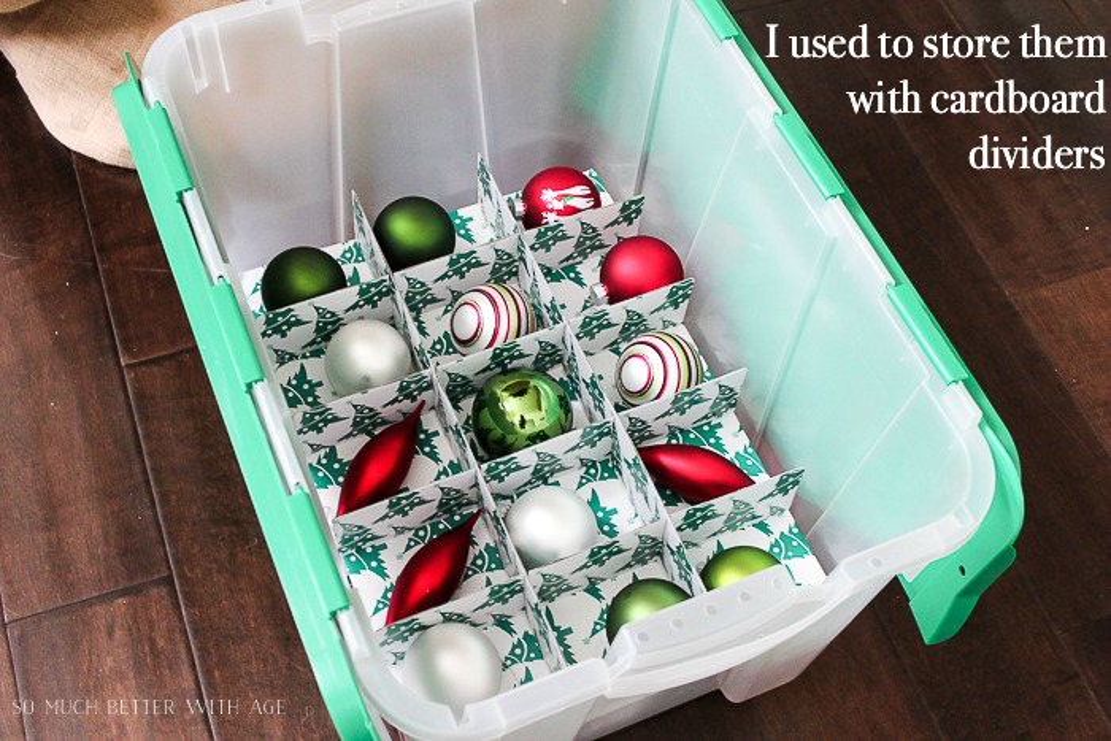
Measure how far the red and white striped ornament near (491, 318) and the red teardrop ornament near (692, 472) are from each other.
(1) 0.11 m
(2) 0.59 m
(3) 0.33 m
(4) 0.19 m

4

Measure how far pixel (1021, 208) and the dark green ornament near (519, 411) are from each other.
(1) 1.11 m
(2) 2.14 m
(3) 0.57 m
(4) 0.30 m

3

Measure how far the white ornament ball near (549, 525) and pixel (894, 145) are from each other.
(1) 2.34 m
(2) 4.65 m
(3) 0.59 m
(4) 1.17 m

3

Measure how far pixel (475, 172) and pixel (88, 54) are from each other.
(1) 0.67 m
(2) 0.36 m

2

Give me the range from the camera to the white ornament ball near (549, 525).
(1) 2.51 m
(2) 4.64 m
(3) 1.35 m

3

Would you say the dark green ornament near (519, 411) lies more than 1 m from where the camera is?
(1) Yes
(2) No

1

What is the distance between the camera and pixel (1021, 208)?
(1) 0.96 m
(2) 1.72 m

2

